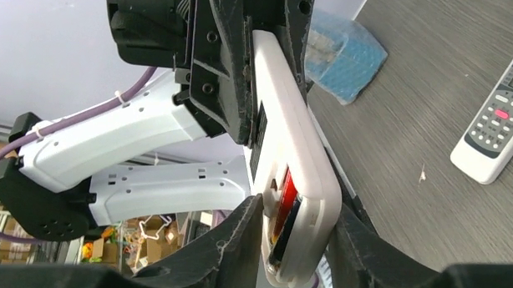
<question>The white remote at (297,141) closer than 80 mm to the fingertips? Answer in JSON.</question>
<answer>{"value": true}</answer>
<question>The battery at (285,198) closer than 50 mm to the fingertips? Answer in JSON.</question>
<answer>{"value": true}</answer>
